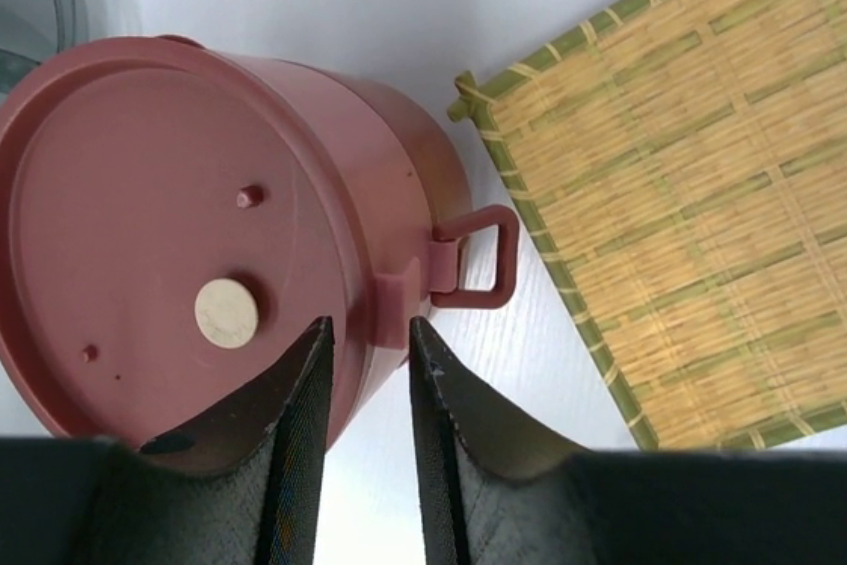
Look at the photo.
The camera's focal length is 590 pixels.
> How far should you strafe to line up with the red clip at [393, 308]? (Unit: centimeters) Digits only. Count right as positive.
+0.7
